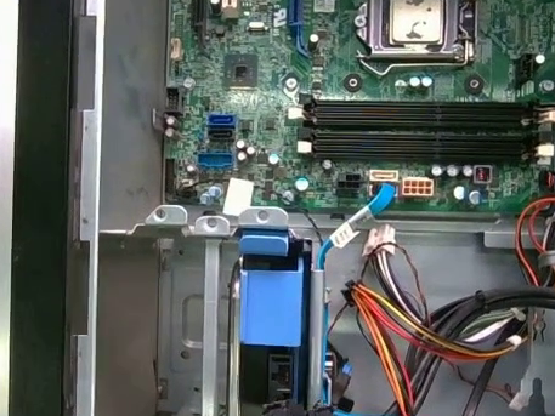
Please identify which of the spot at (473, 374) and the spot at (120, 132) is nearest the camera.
spot at (120, 132)
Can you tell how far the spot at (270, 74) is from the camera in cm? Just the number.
32.0
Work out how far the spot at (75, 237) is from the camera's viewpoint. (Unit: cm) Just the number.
16.1
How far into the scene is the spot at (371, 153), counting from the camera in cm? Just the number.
30.8
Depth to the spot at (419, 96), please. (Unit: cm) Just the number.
31.4
